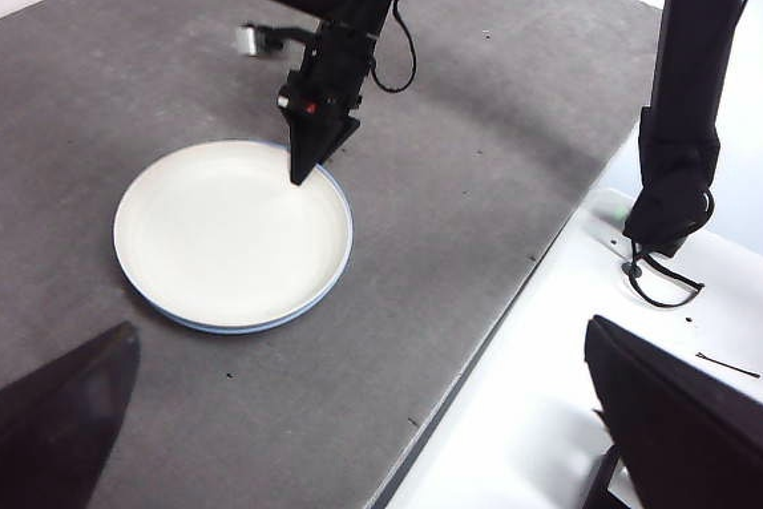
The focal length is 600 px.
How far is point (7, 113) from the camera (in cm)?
70.9
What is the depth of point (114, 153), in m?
0.678
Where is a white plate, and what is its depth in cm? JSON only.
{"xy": [231, 249], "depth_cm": 58.0}
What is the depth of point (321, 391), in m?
0.506
